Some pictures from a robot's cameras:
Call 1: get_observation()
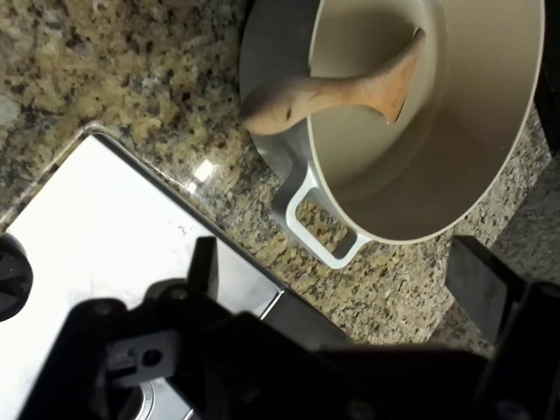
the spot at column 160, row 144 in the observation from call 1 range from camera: 32 cm
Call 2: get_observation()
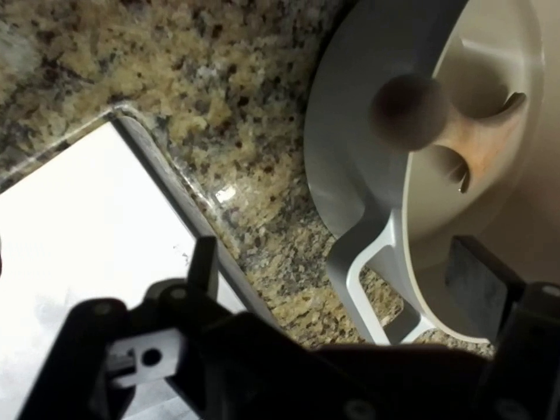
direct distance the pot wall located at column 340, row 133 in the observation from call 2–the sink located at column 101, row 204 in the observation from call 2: 25 cm
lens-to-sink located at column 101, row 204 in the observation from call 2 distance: 39 cm
